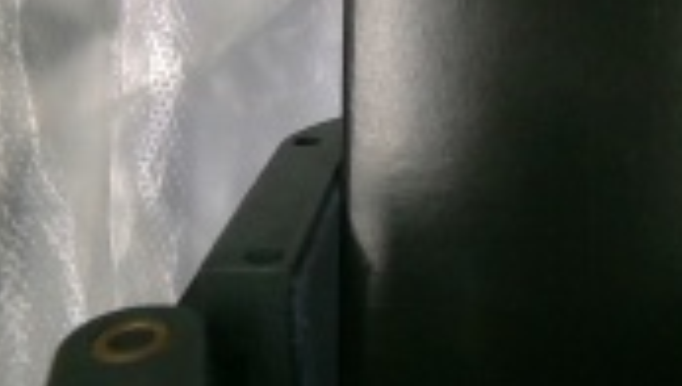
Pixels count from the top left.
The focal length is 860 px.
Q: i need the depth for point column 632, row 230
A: From where the picture was taken, point column 632, row 230 is about 0.078 m away.
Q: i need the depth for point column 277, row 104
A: From where the picture was taken, point column 277, row 104 is about 0.152 m away.
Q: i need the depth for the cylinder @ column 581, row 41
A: From where the picture was taken, the cylinder @ column 581, row 41 is about 0.079 m away.
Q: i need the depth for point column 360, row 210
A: From where the picture was taken, point column 360, row 210 is about 0.083 m away.
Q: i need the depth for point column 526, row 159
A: From where the picture was taken, point column 526, row 159 is about 0.080 m away.
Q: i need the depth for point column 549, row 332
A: From where the picture was taken, point column 549, row 332 is about 0.079 m away.
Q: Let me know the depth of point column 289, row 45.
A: In camera coordinates, point column 289, row 45 has a depth of 0.151 m.
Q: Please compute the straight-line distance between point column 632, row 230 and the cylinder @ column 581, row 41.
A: From point column 632, row 230 to the cylinder @ column 581, row 41 it is 0.019 m.
